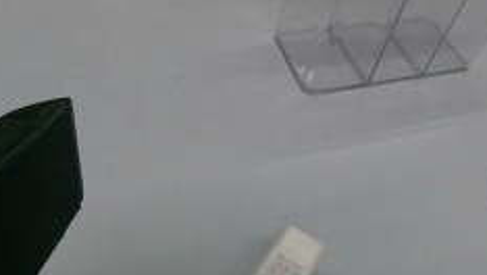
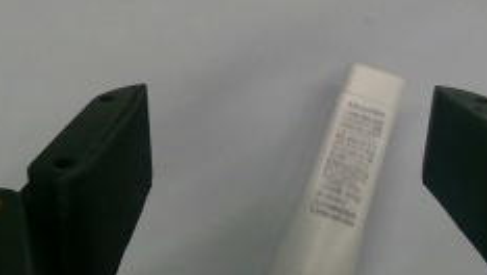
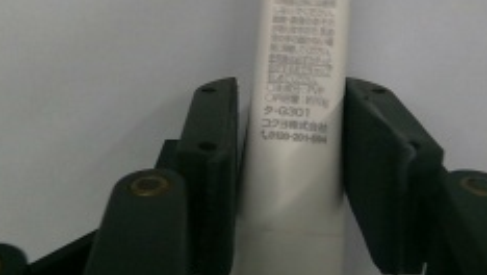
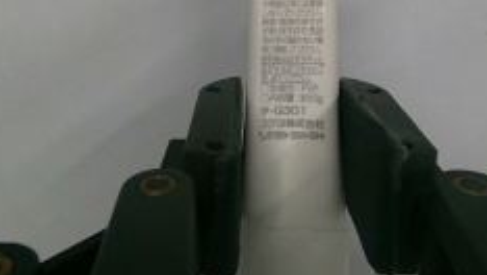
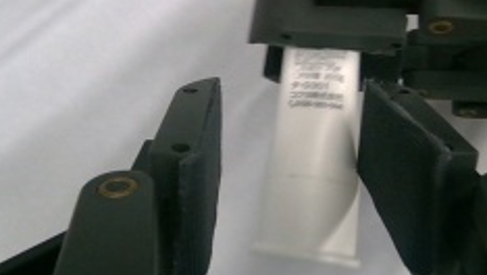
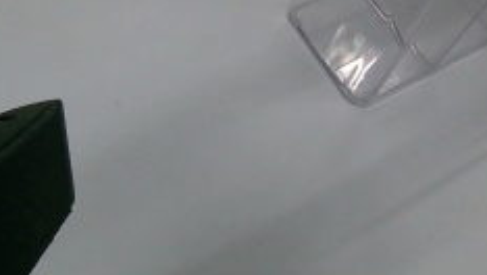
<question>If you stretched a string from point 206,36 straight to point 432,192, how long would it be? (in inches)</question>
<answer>About 4.5in</answer>
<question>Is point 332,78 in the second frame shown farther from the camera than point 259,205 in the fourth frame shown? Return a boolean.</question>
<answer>True</answer>
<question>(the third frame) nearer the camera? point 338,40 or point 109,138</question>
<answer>Point 338,40</answer>
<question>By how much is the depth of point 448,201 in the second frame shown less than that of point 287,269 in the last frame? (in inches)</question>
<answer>2.5in</answer>
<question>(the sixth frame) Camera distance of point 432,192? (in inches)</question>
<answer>About 6.9in</answer>
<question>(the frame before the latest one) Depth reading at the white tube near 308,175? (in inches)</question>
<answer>About 3.9in</answer>
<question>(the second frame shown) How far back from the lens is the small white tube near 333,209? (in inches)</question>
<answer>About 5.2in</answer>
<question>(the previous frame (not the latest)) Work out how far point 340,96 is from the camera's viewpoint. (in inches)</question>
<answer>About 4.0in</answer>
